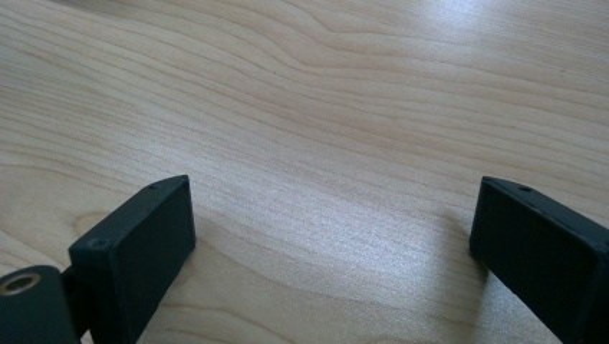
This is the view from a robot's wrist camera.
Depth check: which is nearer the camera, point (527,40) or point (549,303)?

Point (549,303), I think.

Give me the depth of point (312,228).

The depth is 10.3 cm.

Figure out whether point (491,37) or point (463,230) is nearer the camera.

Point (463,230) is the nearer one.

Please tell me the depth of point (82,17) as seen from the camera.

15.1 cm from the camera.

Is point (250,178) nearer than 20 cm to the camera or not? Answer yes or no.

Yes.

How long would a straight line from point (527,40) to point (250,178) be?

Roughly 14.1 cm in a straight line.

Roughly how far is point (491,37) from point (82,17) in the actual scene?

About 19.5 cm.

